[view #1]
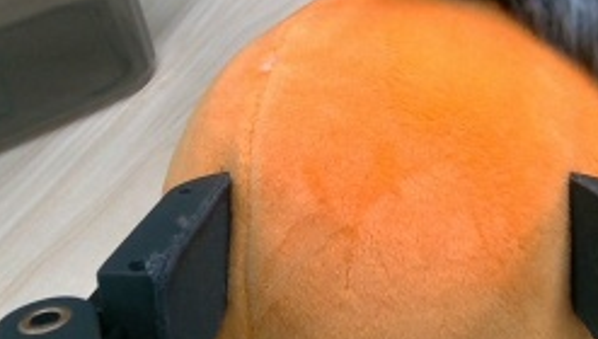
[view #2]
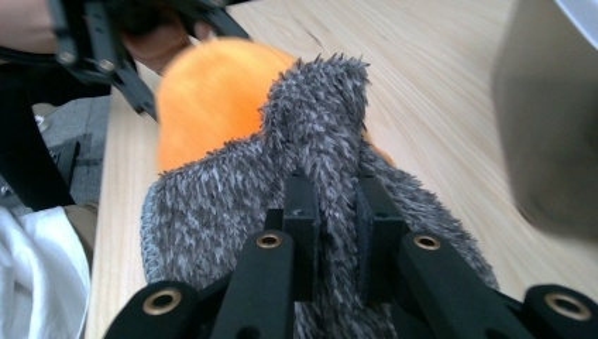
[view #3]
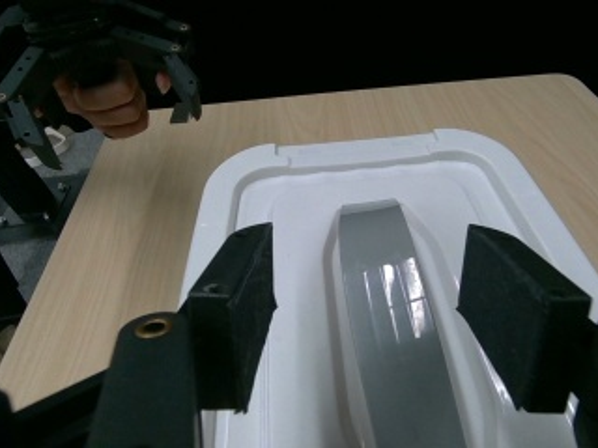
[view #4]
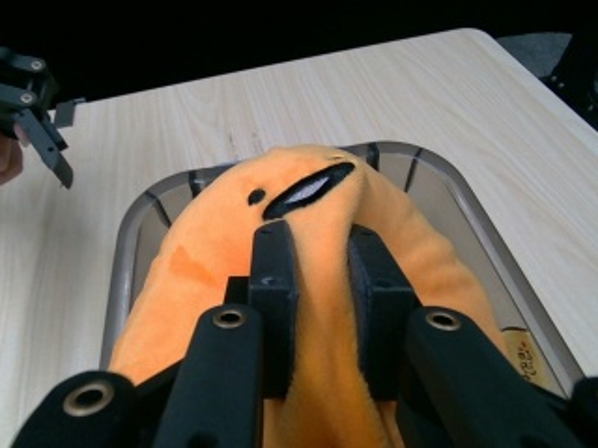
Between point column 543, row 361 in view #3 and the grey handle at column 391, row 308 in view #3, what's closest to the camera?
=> That would be point column 543, row 361 in view #3.
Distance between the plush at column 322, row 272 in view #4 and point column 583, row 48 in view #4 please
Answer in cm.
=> Roughly 163.5 cm.
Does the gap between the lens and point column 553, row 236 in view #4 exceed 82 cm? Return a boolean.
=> false
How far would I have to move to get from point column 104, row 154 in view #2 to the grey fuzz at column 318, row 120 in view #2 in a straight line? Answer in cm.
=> Approximately 27.2 cm.
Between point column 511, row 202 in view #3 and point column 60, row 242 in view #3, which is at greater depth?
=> Point column 60, row 242 in view #3 is the more distant one.
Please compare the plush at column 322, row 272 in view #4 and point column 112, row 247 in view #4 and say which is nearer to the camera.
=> Pretty sure it's the plush at column 322, row 272 in view #4.
